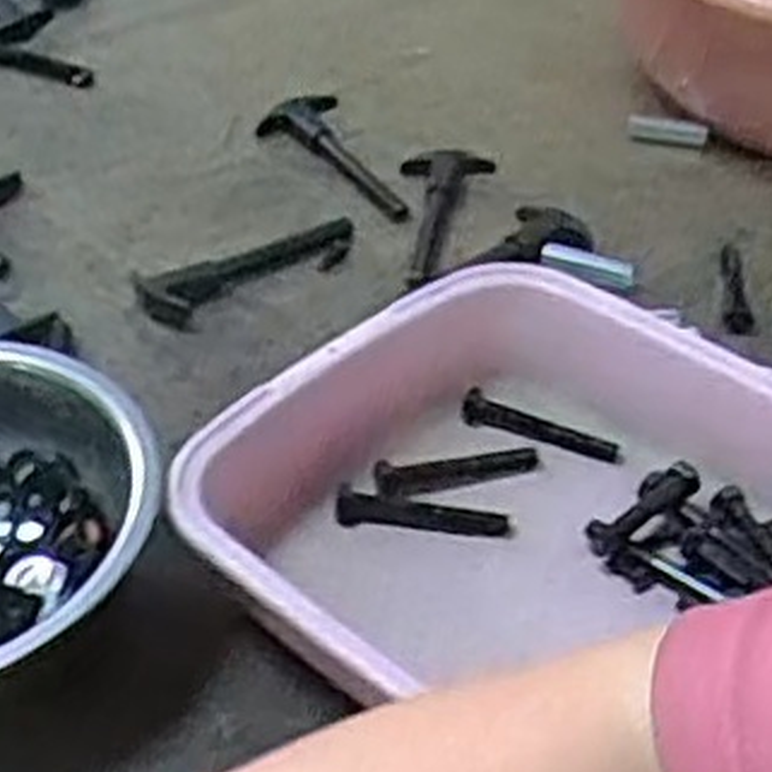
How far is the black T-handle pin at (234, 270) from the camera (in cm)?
72.1
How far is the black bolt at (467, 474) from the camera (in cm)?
59.5
